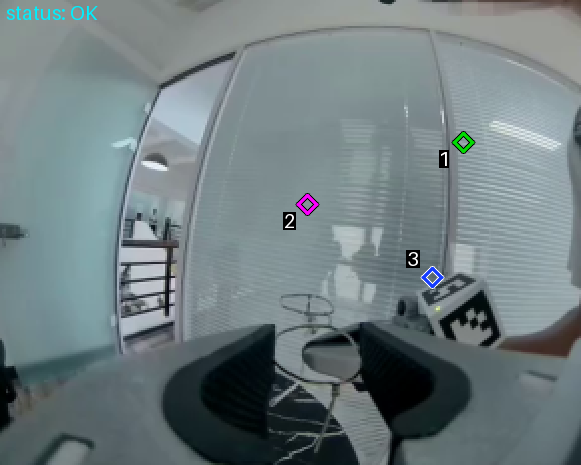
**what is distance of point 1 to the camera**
19.3 inches

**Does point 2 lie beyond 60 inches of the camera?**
no

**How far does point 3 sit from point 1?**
20.3 inches

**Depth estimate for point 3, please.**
20.3 inches

